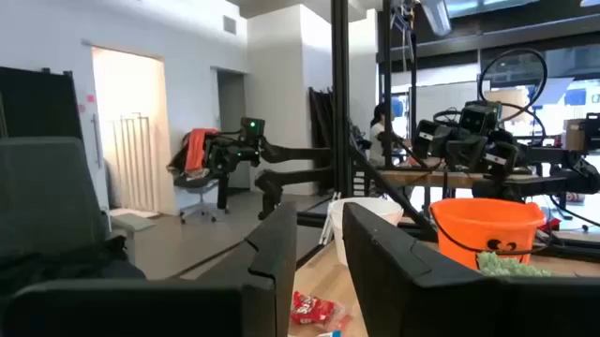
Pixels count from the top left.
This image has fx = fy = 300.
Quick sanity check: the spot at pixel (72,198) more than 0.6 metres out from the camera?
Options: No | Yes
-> Yes
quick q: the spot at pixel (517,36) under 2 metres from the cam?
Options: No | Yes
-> No
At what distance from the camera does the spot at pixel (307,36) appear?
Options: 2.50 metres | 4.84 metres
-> 4.84 metres
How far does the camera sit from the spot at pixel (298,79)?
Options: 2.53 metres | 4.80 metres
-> 4.80 metres
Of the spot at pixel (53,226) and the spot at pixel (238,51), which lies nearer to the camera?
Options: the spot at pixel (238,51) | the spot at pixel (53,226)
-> the spot at pixel (53,226)
